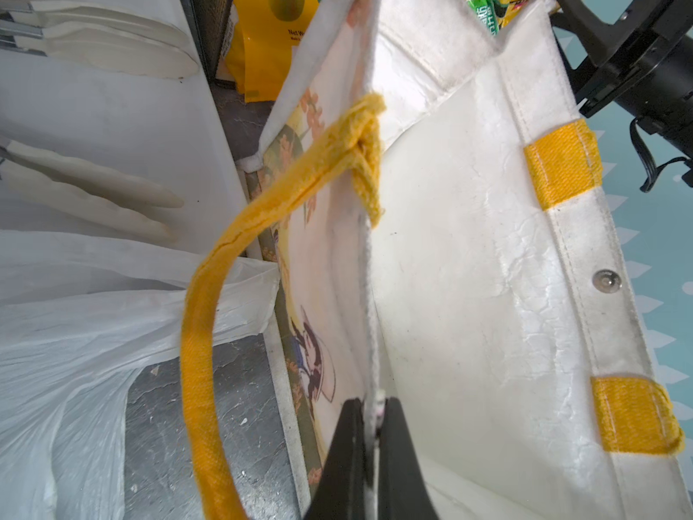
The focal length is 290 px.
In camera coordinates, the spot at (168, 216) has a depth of 24.2 cm.
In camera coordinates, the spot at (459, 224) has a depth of 20.8 cm.
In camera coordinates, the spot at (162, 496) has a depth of 21.7 cm.
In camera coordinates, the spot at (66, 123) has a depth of 22.4 cm.
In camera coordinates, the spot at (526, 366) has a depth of 19.1 cm.
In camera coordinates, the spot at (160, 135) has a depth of 25.2 cm.
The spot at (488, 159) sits 17.7 cm from the camera.
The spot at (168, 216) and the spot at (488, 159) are 24.1 cm apart.
